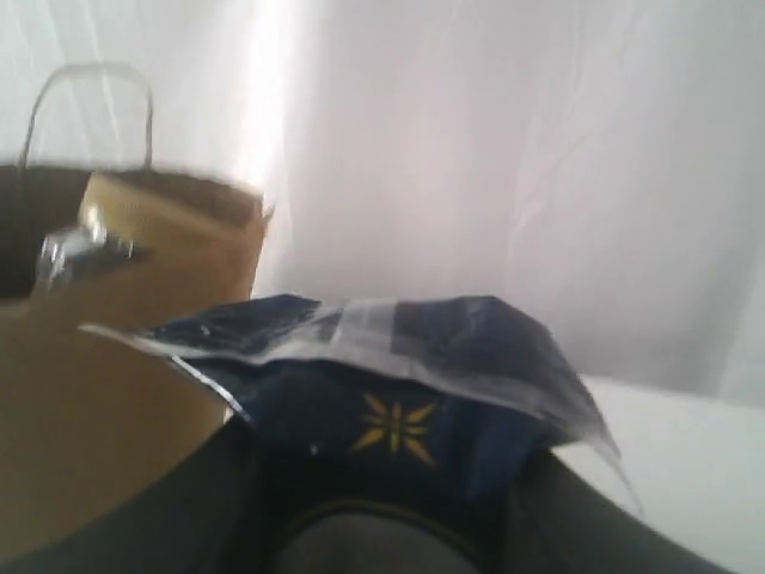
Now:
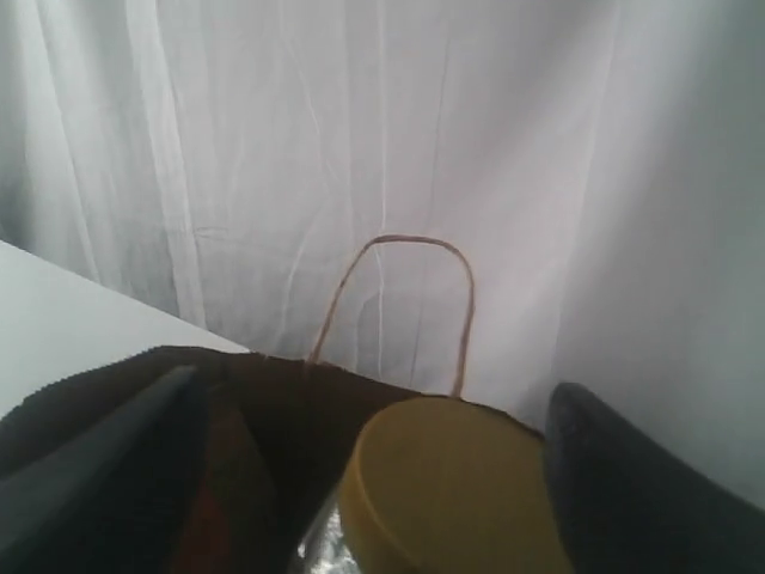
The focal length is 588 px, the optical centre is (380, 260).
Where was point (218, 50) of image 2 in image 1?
out of view
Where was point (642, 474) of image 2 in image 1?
on the gripper
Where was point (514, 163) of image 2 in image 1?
[195, 44]
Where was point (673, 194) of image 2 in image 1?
[324, 54]
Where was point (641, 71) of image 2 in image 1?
out of view
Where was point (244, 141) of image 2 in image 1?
out of view
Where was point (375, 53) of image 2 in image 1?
out of view
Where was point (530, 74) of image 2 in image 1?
out of view
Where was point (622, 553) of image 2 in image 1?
on the gripper
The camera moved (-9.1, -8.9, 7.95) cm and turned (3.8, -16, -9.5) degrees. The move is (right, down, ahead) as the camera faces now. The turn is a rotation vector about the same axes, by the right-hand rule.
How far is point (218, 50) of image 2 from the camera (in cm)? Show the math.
Same point in image 1: out of view, so can't triangulate
Estimated depth ≈ 61.1 cm
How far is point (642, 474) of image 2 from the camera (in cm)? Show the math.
Same point in image 1: it moves with the camera, so can't triangulate
Estimated depth ≈ 8.5 cm
